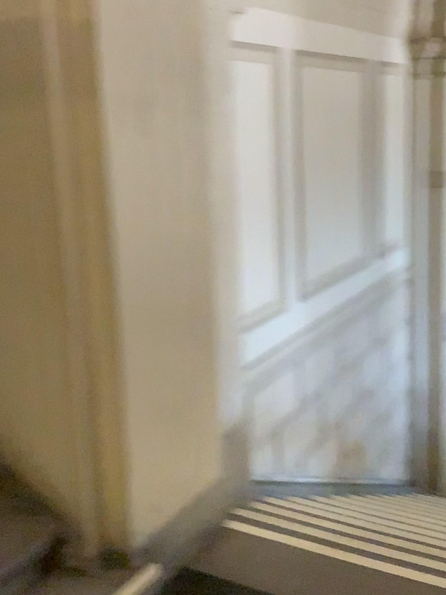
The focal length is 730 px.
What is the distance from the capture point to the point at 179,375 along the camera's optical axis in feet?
8.08

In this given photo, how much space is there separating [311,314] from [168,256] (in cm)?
230

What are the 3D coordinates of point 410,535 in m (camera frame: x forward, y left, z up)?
(3.20, -0.80, -1.02)

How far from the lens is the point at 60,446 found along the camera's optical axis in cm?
225

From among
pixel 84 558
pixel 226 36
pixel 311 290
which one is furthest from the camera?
pixel 311 290

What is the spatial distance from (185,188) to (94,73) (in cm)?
53

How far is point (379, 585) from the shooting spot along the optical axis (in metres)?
2.38

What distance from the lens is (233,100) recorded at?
3.12 meters

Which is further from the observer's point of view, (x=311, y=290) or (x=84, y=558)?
(x=311, y=290)

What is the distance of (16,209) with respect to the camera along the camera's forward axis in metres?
2.14

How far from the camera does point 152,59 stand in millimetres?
2171

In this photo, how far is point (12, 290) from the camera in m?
2.22

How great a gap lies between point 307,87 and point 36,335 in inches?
104

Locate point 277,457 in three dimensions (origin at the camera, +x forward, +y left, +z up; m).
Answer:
(4.26, -0.31, -0.92)

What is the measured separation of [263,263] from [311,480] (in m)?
1.67

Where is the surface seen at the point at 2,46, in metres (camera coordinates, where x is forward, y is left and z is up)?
(2.03, 0.63, 0.72)

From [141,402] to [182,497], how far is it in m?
0.45

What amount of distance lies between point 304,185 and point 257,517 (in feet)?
6.70

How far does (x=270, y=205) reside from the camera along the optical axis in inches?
153

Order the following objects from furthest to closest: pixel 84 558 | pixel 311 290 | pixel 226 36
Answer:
1. pixel 311 290
2. pixel 226 36
3. pixel 84 558

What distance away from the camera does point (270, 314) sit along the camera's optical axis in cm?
400
